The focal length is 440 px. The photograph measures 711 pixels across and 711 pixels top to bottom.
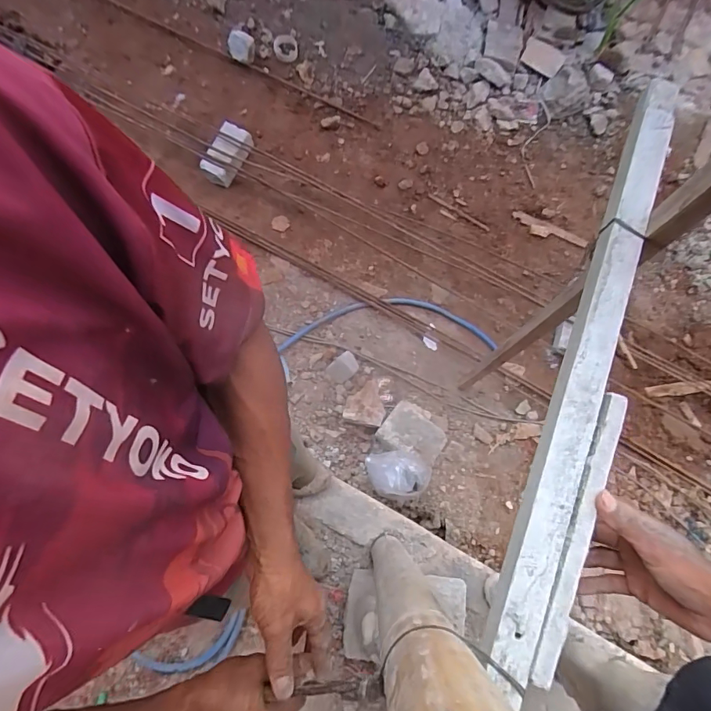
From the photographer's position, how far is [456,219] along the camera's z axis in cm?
163.1

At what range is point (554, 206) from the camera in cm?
162.1

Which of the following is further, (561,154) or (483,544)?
(561,154)

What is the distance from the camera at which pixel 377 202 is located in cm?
160.4

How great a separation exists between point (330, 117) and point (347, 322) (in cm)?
80.4

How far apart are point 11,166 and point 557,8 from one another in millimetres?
2166

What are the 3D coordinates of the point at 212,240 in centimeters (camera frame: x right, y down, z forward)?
(-9.4, -7.7, 31.1)

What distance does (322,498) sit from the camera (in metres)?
1.240

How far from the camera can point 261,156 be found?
1640mm

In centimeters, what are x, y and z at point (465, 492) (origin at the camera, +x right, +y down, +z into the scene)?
(33.6, 41.3, 128.9)

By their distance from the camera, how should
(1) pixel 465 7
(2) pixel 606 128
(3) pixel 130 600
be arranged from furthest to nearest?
1. (1) pixel 465 7
2. (2) pixel 606 128
3. (3) pixel 130 600

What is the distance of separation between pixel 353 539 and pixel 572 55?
194.4cm

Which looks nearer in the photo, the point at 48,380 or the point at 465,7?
the point at 48,380

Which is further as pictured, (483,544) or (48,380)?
(483,544)

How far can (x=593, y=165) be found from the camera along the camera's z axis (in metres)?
1.629

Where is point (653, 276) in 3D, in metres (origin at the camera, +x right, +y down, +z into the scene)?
(1.083, -0.286, 1.517)

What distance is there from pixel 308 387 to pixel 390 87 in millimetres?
1224

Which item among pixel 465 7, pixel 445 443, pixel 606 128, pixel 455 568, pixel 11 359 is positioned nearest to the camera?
pixel 11 359

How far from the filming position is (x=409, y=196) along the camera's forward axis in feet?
5.473

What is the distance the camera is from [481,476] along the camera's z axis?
4.286ft

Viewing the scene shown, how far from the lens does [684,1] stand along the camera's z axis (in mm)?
1747

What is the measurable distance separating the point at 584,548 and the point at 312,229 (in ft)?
4.778

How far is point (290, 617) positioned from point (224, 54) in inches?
80.60
